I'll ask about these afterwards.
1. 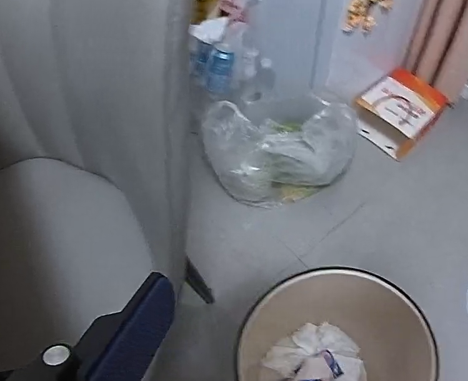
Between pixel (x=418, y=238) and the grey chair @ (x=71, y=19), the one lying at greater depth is pixel (x=418, y=238).
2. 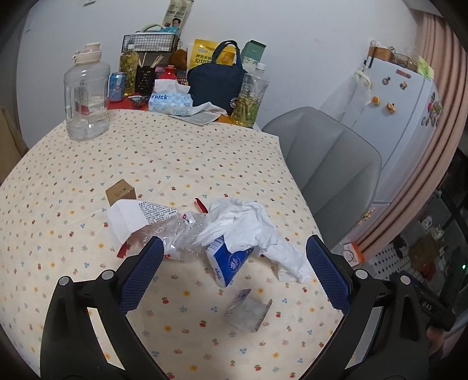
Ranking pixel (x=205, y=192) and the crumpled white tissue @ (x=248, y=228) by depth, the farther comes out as pixel (x=205, y=192).
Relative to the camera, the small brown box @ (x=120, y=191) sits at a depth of 186 mm.
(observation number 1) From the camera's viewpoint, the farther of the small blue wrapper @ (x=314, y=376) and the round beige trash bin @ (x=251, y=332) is the small blue wrapper.
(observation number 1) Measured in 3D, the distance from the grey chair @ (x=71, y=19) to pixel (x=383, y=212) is 881 mm.
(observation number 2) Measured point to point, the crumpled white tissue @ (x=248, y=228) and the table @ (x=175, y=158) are 237 mm apart.
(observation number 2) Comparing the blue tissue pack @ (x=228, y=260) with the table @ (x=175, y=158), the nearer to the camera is the blue tissue pack.
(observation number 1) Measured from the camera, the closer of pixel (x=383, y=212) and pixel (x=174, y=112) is pixel (x=174, y=112).
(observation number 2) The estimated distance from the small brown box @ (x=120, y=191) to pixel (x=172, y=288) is 126 mm.
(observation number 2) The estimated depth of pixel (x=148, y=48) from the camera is 557 mm.
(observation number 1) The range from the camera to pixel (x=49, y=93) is 468 mm.
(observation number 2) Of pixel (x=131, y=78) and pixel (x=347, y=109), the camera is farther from pixel (x=347, y=109).
